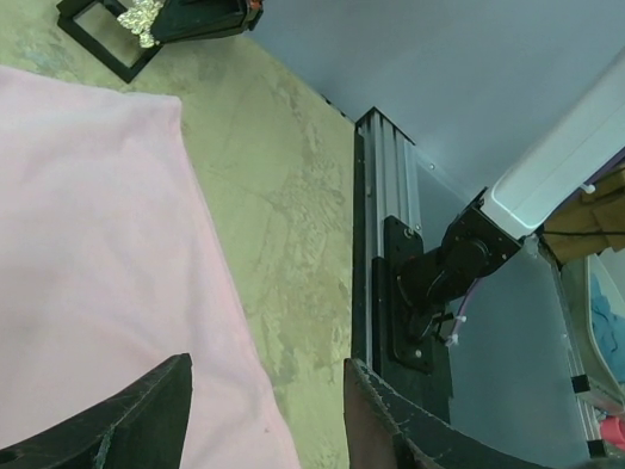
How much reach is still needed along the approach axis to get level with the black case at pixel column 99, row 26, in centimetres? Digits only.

35.9

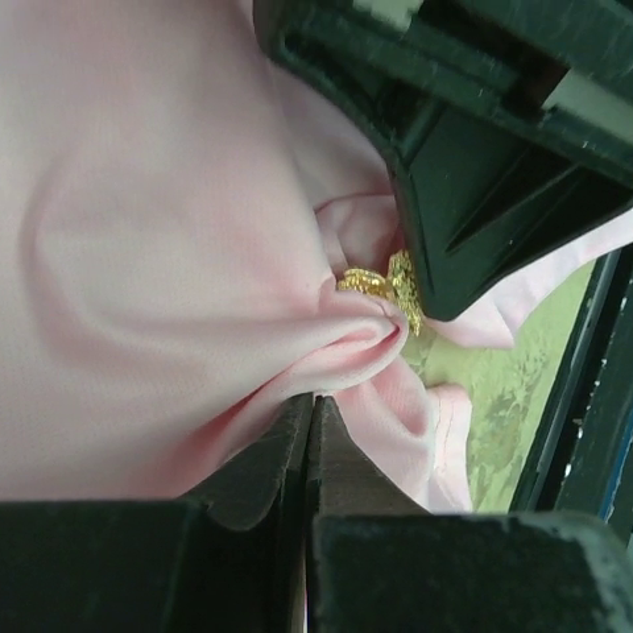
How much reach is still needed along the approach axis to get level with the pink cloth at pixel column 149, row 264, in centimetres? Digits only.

2.2

